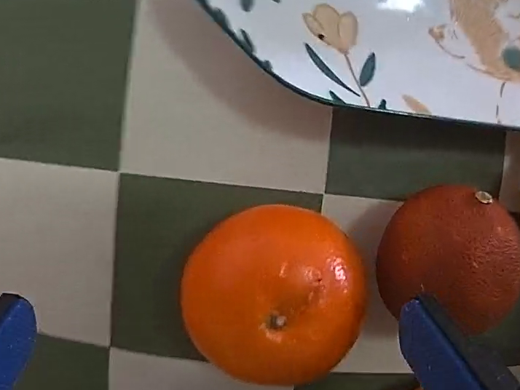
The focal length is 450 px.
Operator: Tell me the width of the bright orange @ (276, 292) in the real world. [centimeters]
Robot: 5.8 cm
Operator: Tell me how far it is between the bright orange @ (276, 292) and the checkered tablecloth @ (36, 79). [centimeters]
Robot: 12.5 cm
